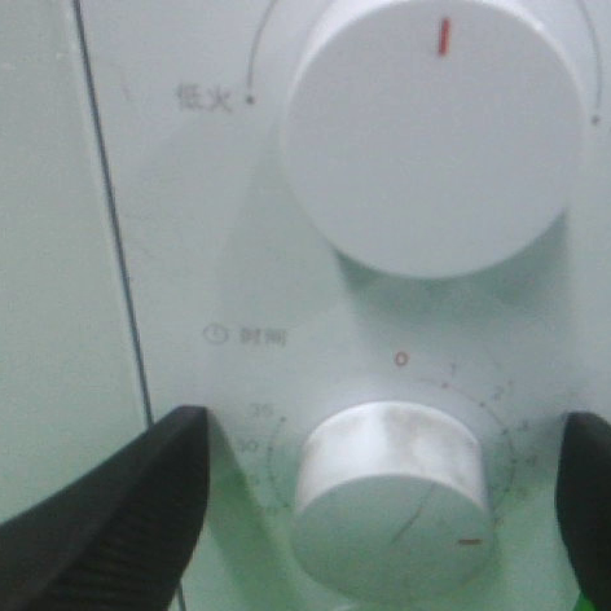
Q1. Distance from the end of the fingers to the small white knob at (390, 499), please. Report lengths in metres. A rough figure will do. Digits only.
A1. 0.01

Q2. Compute the displacement from the fingertips to the bigger white knob at (435, 128) in the end-effector frame. Report lengths in metres. A rough figure will do. Digits only. Use signs: + is right and up and forward.
A2. [0.00, 0.06, -0.02]

